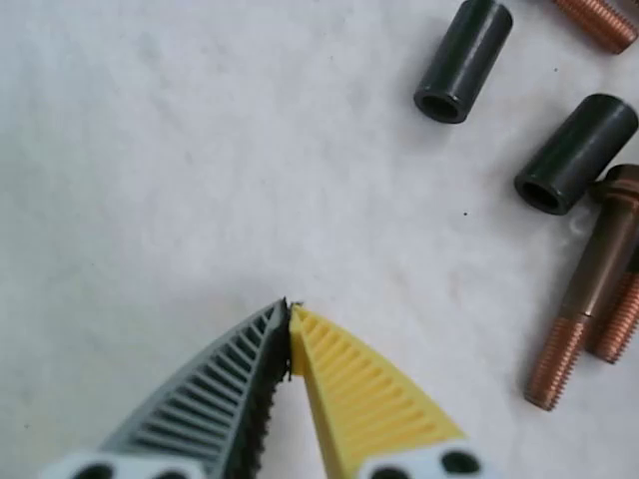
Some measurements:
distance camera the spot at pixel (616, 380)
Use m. 0.136 m
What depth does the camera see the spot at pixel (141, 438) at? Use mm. 82 mm
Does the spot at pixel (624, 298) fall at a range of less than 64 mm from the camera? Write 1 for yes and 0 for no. 0
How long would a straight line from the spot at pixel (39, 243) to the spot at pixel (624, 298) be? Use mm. 189 mm
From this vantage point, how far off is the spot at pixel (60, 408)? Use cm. 14.7 cm
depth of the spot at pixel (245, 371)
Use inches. 4.1 in
